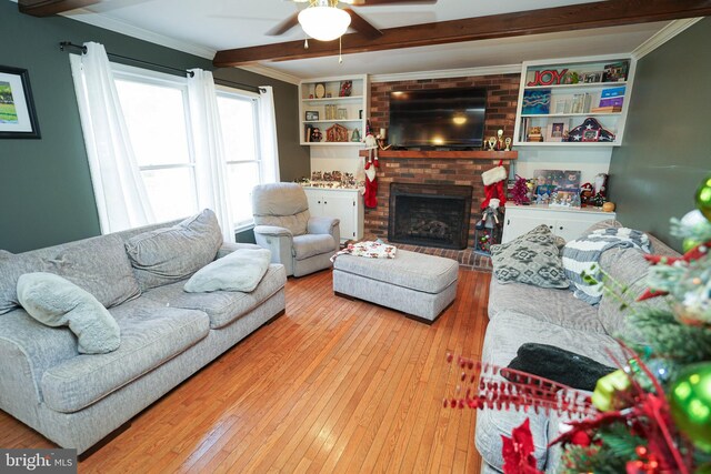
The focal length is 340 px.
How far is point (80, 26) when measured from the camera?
2516 mm

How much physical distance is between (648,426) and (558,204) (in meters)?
4.10

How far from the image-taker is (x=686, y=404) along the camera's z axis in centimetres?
33

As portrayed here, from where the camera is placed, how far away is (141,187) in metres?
2.87

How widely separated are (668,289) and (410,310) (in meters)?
2.52

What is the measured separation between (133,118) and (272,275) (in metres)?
1.96

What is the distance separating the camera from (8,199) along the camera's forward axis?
87.0 inches

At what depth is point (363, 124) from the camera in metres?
4.79

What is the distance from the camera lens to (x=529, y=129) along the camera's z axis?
13.3 ft

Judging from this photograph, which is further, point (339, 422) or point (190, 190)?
point (190, 190)

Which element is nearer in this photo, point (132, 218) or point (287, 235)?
point (132, 218)

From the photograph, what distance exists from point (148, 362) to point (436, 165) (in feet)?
12.9

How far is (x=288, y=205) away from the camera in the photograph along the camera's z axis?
164 inches

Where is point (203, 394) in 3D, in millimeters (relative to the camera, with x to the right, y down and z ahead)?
(-909, 945, 2014)

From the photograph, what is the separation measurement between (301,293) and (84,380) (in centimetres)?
203

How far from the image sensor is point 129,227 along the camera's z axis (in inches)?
112

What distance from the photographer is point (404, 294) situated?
9.36 feet

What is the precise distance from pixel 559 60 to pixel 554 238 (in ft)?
6.98

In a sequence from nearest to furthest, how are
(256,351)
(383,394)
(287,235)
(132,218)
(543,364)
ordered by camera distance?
(543,364), (383,394), (256,351), (132,218), (287,235)

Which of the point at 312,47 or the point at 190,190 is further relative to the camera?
the point at 190,190

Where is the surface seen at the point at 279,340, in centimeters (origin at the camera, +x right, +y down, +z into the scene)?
(-58, 79, 257)

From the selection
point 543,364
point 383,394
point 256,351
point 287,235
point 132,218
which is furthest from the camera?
point 287,235

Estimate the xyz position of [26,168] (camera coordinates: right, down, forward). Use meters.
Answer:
(-2.24, -0.47, 2.29)
